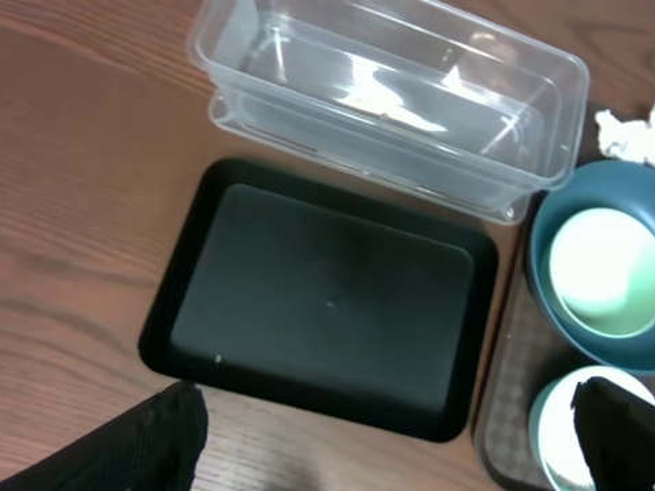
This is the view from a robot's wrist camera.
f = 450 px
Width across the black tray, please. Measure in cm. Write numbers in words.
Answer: Twenty centimetres
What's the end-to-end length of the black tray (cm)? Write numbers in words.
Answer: Twenty-eight centimetres
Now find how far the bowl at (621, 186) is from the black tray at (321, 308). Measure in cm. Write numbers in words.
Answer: Thirty-three centimetres
